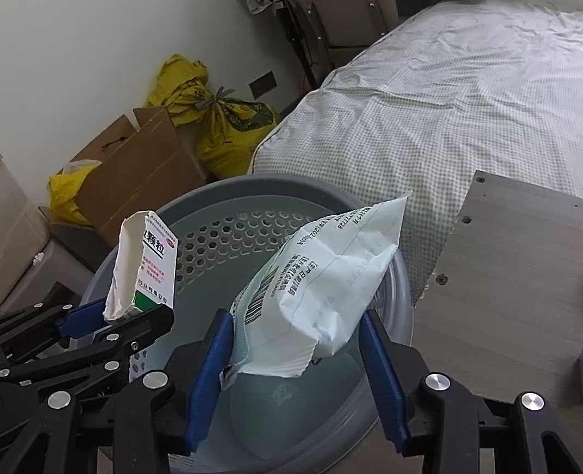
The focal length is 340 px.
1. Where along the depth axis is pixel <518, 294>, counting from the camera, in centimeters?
17.6
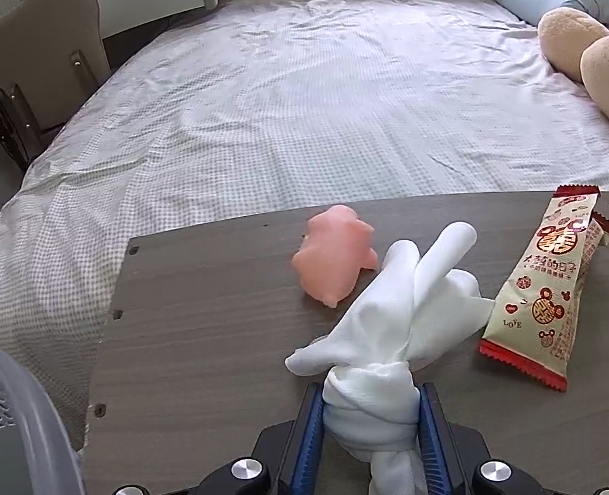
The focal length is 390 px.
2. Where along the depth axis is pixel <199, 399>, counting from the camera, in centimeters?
16.2
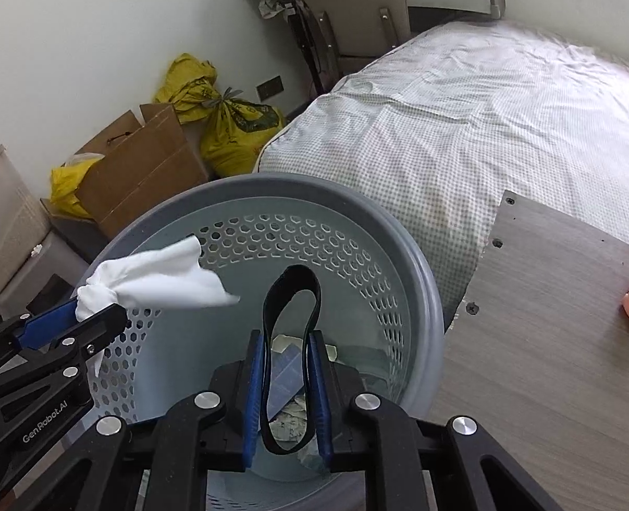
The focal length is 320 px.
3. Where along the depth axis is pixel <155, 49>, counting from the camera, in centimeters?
92.4
